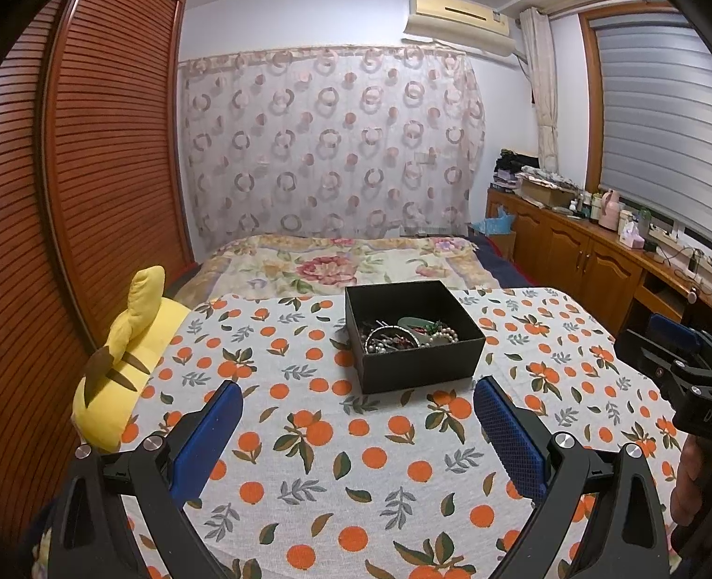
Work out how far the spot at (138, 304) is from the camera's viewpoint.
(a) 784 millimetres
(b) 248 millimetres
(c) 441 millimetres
(c)

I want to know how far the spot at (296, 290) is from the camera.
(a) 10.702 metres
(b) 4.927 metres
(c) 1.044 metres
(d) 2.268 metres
(c)

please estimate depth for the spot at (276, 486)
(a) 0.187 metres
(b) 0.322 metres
(a)

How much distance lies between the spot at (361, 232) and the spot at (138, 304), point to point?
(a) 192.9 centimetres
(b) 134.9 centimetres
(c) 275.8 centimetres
(a)

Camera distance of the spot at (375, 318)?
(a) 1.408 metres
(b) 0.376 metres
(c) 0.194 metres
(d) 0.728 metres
(b)

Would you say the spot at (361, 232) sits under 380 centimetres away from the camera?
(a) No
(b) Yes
(b)

